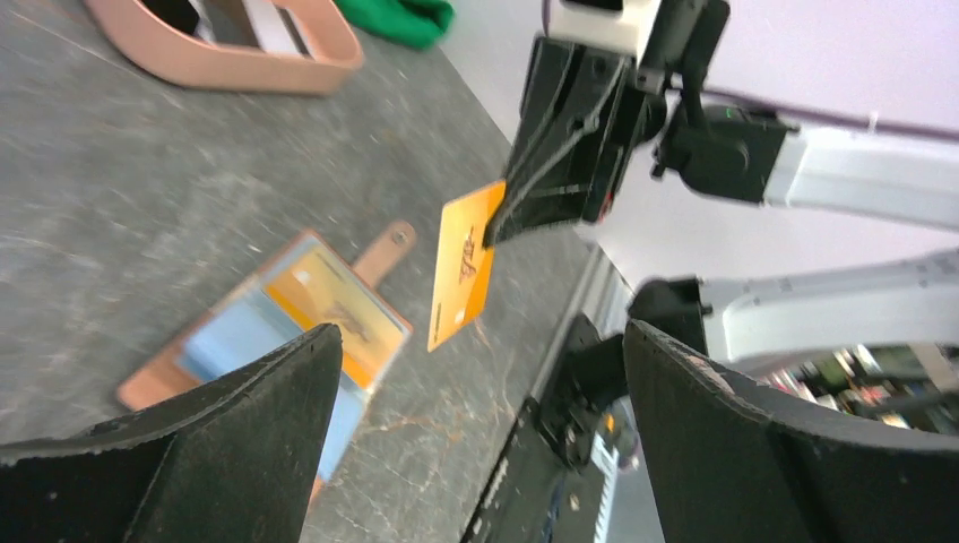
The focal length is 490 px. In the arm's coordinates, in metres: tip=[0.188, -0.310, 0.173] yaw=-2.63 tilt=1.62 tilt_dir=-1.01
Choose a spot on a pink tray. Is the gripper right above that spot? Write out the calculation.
Pink tray: pixel (226, 70)
Going straight down, the gripper lands at: (244, 481)
Error right in the image ≈ -0.108 m
Error up in the image ≈ 0.231 m
Image right, in the arm's axes = (cos(yaw), sin(yaw)) = (cos(-2.63), sin(-2.63)) = (-0.872, -0.490)
Image up, in the arm's axes = (-sin(yaw), cos(yaw)) = (0.490, -0.872)
Move = error right × image right + error up × image up = -0.108 × (-0.872, -0.490) + 0.231 × (0.490, -0.872) = (0.207, -0.149) m
New position = tip + move = (0.188, -0.310) + (0.207, -0.149) = (0.395, -0.459) m
Length of the move = √(0.207² + (-0.149)²) = 0.255 m
Lined up (within 0.02 m)? 0.255 ≥ 0.02, so no
